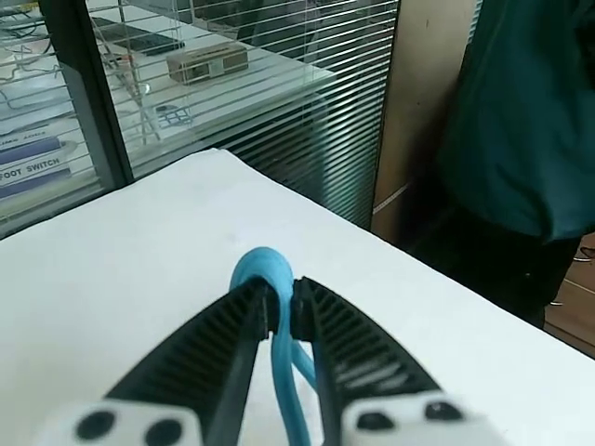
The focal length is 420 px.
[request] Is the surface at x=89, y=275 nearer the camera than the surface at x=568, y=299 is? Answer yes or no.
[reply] yes
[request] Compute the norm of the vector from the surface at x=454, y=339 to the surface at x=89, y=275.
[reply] 44.4 cm
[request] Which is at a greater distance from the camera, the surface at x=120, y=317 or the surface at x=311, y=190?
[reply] the surface at x=311, y=190
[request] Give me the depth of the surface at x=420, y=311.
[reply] 51.7 cm
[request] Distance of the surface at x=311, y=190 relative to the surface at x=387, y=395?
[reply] 100.4 cm
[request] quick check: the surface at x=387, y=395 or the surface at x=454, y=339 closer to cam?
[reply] the surface at x=387, y=395
